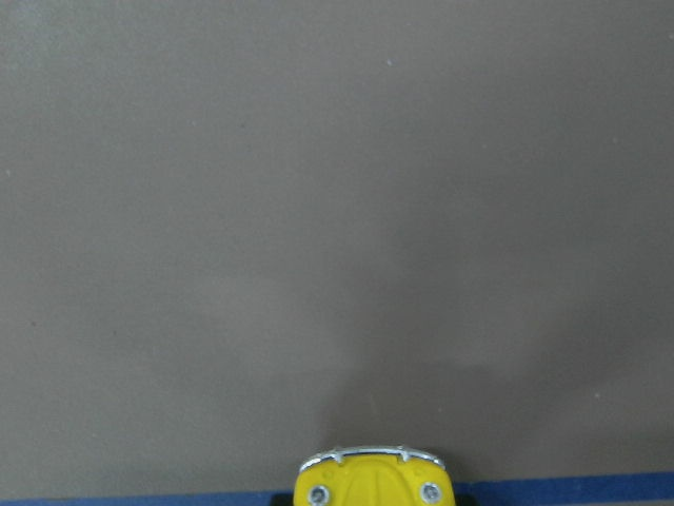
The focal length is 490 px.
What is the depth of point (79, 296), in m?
0.17
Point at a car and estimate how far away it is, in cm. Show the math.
Location: (359, 474)
Edges: (298, 475), (448, 475)
Size in pixels = 448 − 298 = 150 px
Physical size ≈ 4.3 cm
Depth = focal length × physical size / size in pixels = 490 × 4.3 / 150 = 14.0 cm
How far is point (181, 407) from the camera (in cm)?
16.8
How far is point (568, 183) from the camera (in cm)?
16.0
